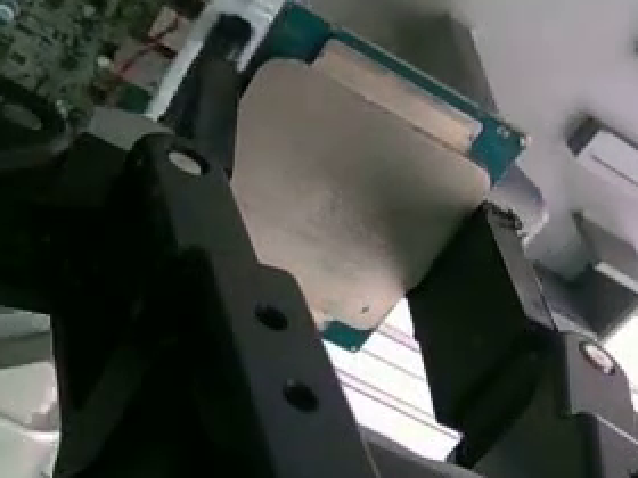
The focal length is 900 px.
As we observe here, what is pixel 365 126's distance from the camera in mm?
138

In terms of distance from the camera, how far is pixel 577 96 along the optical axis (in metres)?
0.391

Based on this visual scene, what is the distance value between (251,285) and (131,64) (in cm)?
26.8

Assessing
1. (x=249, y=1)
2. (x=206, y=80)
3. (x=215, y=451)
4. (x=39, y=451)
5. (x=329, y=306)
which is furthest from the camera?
(x=39, y=451)

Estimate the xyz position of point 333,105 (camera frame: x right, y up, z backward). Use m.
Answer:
(0.002, 0.020, -0.136)

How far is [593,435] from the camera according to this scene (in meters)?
0.099

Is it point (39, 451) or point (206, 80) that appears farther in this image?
point (39, 451)

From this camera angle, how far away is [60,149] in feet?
0.337

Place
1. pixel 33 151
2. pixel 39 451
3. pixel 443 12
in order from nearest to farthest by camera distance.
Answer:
pixel 33 151 → pixel 39 451 → pixel 443 12

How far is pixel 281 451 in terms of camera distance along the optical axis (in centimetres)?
7.0

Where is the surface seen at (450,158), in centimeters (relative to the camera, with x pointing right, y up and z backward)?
(2.0, 1.3, -14.1)

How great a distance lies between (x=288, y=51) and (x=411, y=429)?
1.320ft

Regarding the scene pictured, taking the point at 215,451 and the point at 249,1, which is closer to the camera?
the point at 215,451

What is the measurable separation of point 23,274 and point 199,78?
0.154 ft

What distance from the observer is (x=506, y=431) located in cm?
11.9

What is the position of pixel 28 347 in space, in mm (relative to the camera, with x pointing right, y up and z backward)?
(-88, -33, -270)

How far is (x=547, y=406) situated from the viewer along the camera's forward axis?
111mm

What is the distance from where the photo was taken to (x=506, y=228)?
14.6 cm

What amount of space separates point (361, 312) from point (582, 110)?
269 mm

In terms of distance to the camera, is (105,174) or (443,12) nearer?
(105,174)

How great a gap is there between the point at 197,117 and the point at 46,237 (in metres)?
0.033

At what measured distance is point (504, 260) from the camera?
0.137 metres
